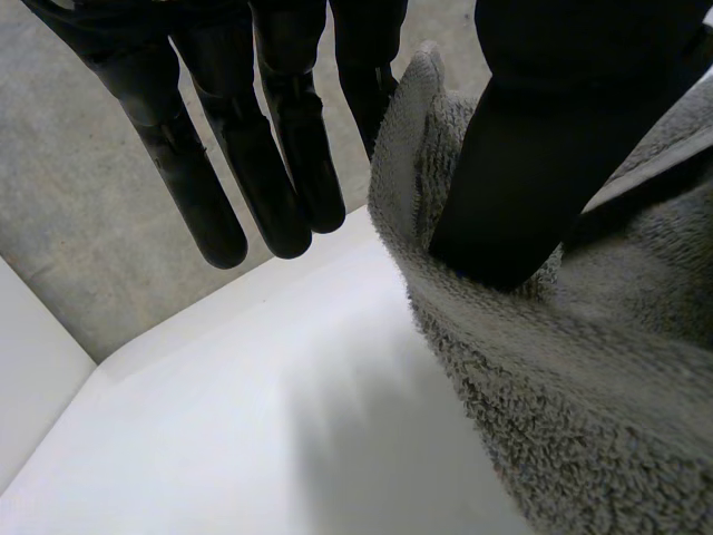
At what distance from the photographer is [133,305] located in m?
0.593

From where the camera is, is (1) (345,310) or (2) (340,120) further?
(2) (340,120)

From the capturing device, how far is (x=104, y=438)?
35.1cm

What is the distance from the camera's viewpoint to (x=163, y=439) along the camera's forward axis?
304mm

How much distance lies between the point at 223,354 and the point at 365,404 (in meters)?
0.187

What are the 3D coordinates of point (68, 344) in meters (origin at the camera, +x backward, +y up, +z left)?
(-0.558, -0.095, 0.372)

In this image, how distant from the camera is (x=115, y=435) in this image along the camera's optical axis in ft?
1.133

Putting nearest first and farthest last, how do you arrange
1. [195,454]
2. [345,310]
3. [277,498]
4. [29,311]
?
[277,498], [195,454], [345,310], [29,311]

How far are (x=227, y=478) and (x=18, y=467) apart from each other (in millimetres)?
297

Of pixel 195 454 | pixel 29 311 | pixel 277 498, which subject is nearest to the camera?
pixel 277 498

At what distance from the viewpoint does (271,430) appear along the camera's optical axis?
0.255m

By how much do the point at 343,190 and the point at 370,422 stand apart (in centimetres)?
43.1

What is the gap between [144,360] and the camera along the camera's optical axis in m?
0.481

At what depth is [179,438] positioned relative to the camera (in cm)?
29.4

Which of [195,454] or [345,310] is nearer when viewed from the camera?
[195,454]

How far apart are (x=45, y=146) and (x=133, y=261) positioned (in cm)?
16.7

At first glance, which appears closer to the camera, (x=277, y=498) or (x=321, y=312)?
(x=277, y=498)

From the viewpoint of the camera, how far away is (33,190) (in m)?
0.529

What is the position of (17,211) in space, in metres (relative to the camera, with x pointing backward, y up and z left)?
(-0.532, 0.074, 0.418)

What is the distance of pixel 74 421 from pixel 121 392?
0.199 ft

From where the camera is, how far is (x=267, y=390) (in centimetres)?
29.8

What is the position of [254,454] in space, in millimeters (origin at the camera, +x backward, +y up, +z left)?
(-243, -102, 58)

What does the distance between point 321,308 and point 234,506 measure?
0.611ft
